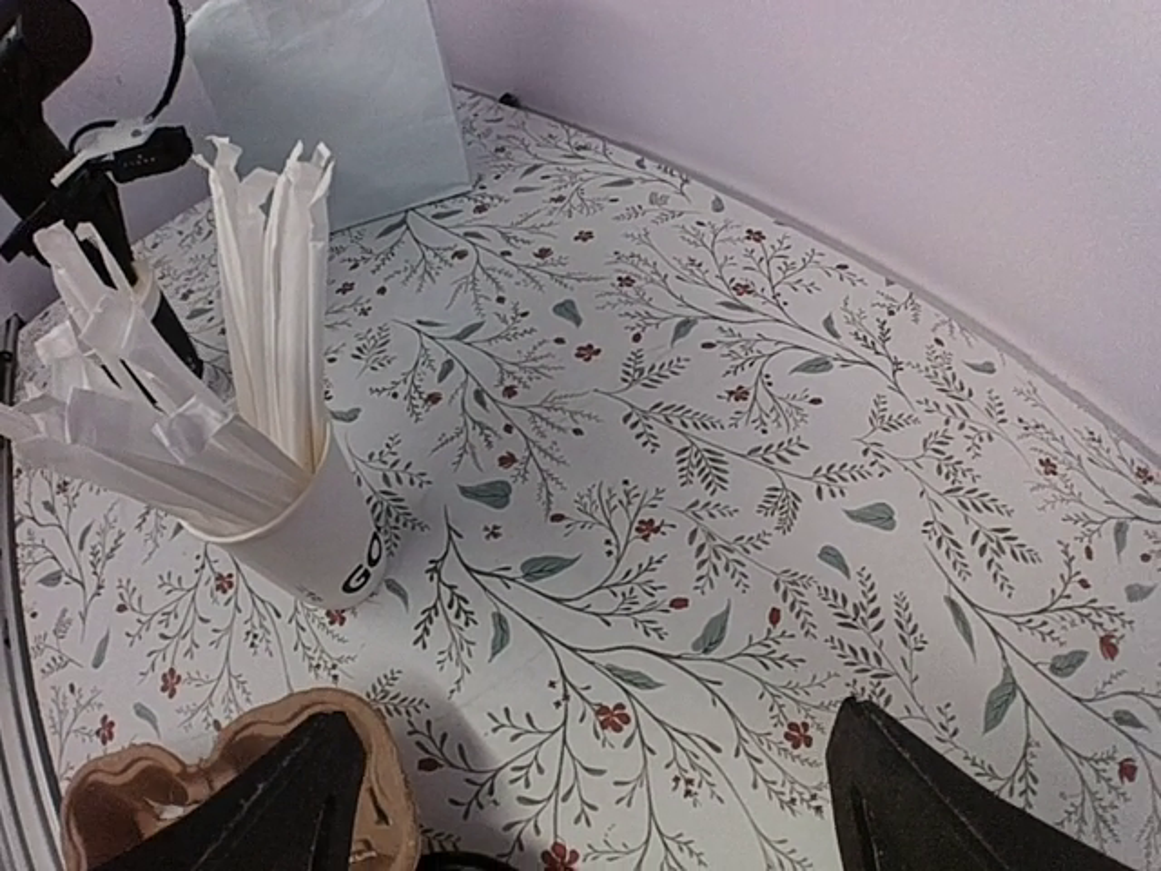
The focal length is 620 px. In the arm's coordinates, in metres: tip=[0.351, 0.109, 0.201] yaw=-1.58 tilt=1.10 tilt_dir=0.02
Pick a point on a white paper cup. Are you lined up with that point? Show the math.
White paper cup: at (320, 548)
Going straight down, the gripper lands at: (622, 808)
Error right in the image ≈ -0.132 m
Error up in the image ≈ 0.107 m
Image right, in the arm's axes = (cos(yaw), sin(yaw)) = (cos(-1.58), sin(-1.58)) = (-0.009, -1.000)
Image up, in the arm's axes = (-sin(yaw), cos(yaw)) = (1.000, -0.009)
Move = error right × image right + error up × image up = -0.132 × (-0.009, -1.000) + 0.107 × (1.000, -0.009) = (0.108, 0.131) m
Target = tip + move = (0.351, 0.109) + (0.108, 0.131) = (0.459, 0.240) m
Distance to move = √(0.108² + 0.131²) = 0.170 m
Lined up (within 0.02 m)? 0.170 ≥ 0.02, so no
